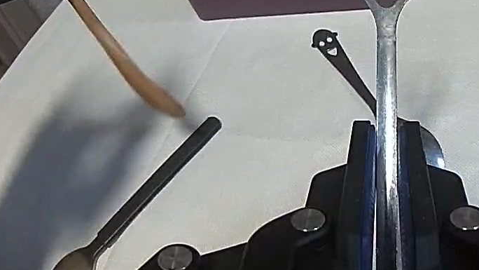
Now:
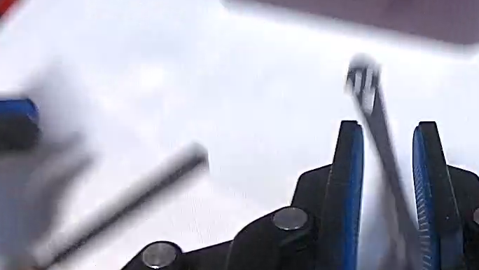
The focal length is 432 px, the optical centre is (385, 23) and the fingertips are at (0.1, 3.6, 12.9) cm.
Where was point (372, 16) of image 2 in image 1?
[319, 3]
